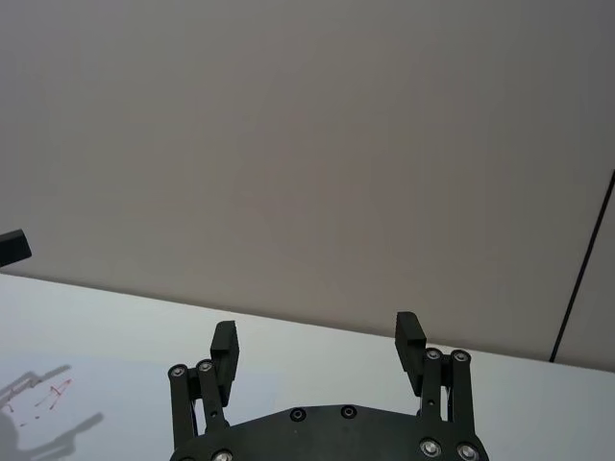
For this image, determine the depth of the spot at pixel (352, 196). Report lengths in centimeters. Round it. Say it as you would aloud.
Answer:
Thirty-eight centimetres
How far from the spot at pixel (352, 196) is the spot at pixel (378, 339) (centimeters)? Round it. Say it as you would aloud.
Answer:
Seventeen centimetres
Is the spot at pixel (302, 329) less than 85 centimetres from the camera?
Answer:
Yes
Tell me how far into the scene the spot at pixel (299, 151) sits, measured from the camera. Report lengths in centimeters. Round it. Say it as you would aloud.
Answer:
Thirty-seven centimetres
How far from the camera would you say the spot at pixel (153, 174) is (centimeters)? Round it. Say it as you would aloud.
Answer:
Forty-one centimetres
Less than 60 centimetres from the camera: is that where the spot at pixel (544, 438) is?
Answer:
Yes
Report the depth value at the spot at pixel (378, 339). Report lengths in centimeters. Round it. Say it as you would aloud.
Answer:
Forty-three centimetres
